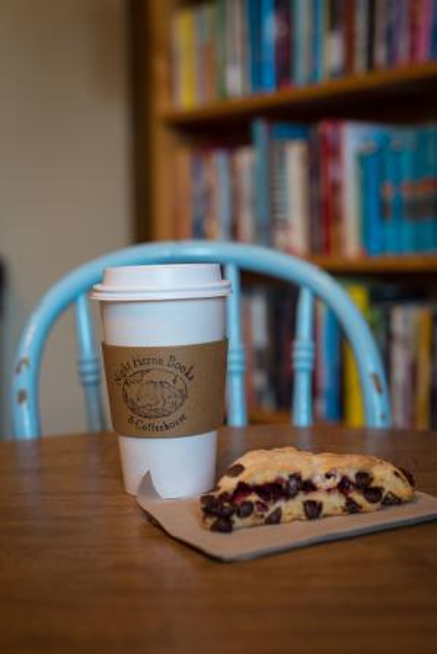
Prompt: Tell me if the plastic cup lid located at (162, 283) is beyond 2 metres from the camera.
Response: no

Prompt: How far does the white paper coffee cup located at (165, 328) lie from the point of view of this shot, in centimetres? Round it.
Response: It's 90 centimetres away.

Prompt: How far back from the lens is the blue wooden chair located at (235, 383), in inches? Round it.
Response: 53 inches from the camera.

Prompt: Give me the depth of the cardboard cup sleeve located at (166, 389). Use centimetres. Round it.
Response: About 89 centimetres from the camera.

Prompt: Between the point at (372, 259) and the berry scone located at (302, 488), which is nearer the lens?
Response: Pretty sure it's the berry scone located at (302, 488).

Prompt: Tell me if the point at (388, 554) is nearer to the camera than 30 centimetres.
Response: no

